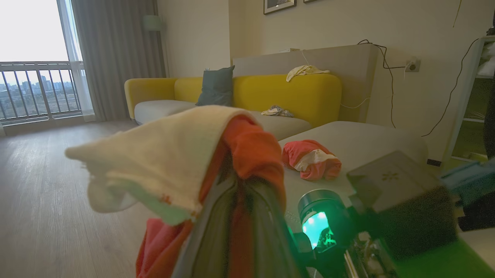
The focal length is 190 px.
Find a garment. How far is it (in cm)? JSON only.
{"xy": [308, 158], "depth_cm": 52.6}
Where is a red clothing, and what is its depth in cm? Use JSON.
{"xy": [251, 144], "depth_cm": 8.8}
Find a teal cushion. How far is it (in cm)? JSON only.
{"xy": [215, 95], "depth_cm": 194.8}
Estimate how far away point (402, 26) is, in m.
1.353
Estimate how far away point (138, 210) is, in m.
0.965
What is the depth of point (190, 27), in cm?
278.4
